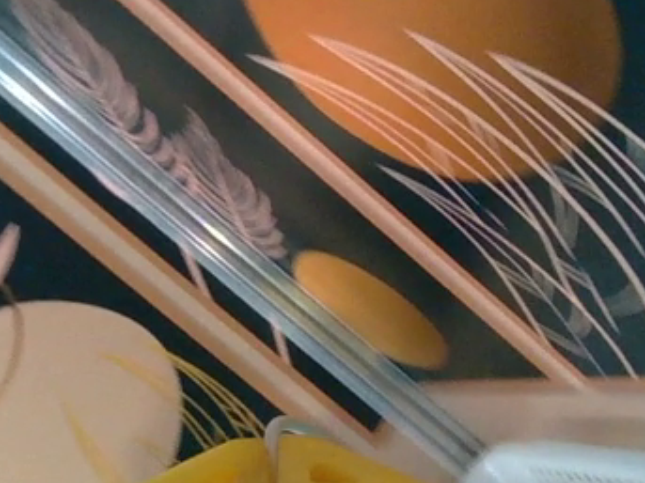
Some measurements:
How far does the camera sit from the spot at pixel [339, 374]?
1) 60.3 centimetres 2) 43.0 centimetres 3) 118.6 centimetres 4) 84.6 centimetres

4

What depth would a depth sensor at the camera report for the spot at pixel [264, 194]?
1) 33.1 centimetres 2) 68.0 centimetres 3) 287.2 centimetres 4) 139.8 centimetres

2

Tell me if the spot at pixel [585, 314] is nearer to the camera than 30 centimetres.
1) Yes 2) No

2

I want to know how far the spot at pixel [190, 111] is from the camera.
1) 63.2 centimetres 2) 127.9 centimetres 3) 31.2 centimetres 4) 15.4 centimetres

1

